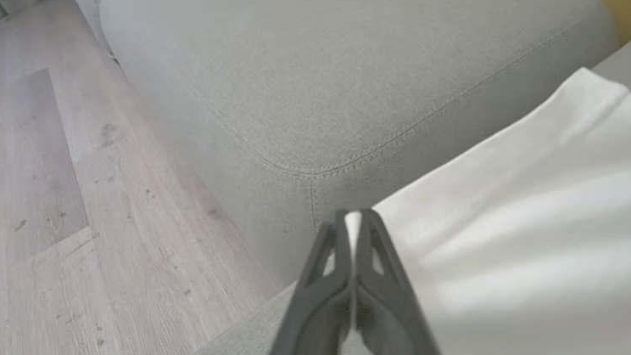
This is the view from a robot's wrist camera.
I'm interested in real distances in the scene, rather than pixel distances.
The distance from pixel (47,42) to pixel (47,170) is 120.8 centimeters.
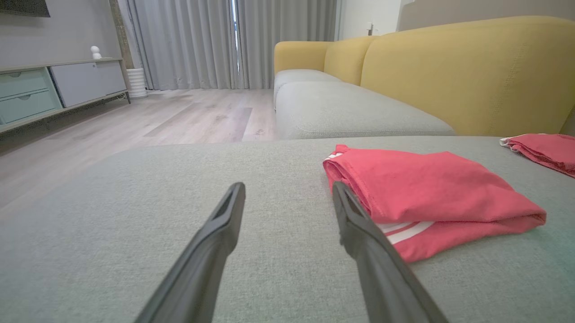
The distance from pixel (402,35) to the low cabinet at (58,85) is 242.7 centimeters.
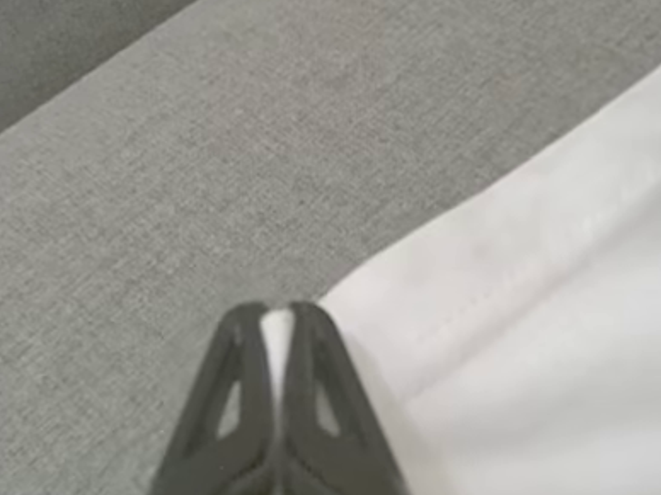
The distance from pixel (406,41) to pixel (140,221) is 9.1 centimeters.
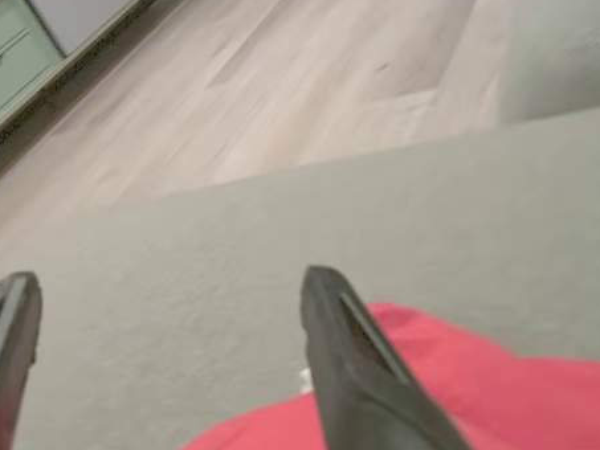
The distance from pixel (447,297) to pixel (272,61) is 156.7 centimeters.
